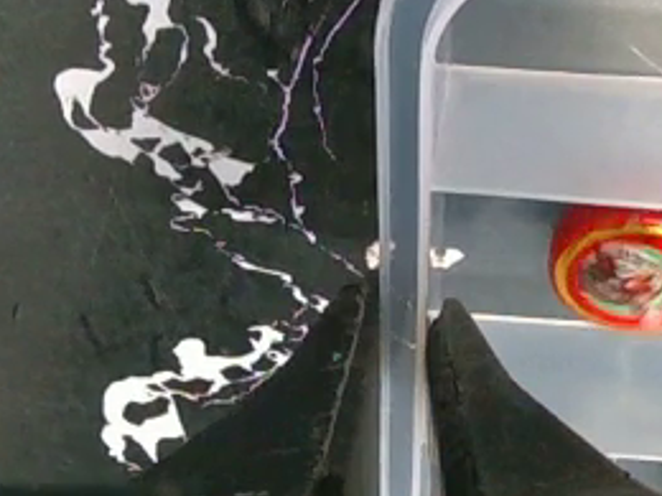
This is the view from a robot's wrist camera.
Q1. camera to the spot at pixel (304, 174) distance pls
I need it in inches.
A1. 6.1 in

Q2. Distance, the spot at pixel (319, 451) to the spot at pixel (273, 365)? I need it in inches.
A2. 3.9 in

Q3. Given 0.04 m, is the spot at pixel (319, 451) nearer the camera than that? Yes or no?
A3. No

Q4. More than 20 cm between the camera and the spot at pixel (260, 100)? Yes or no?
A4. No

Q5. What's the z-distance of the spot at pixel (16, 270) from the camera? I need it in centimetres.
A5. 17.6 cm

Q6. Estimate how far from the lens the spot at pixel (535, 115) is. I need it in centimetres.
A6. 13.4 cm

